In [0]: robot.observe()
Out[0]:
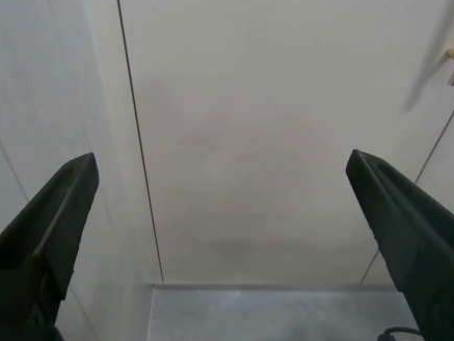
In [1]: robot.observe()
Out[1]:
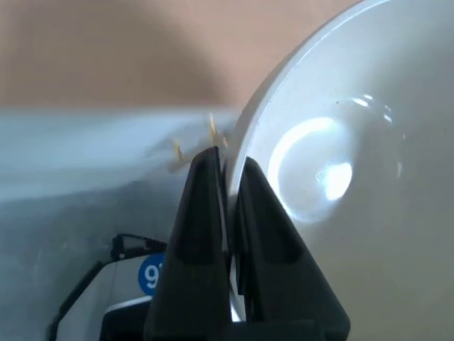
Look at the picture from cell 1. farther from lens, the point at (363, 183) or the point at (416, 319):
The point at (363, 183)
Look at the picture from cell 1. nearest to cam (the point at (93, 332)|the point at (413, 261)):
The point at (413, 261)
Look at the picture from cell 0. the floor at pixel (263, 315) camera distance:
73.9 cm
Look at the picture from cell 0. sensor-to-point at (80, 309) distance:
32.6 cm
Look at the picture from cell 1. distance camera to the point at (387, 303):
16.5 cm
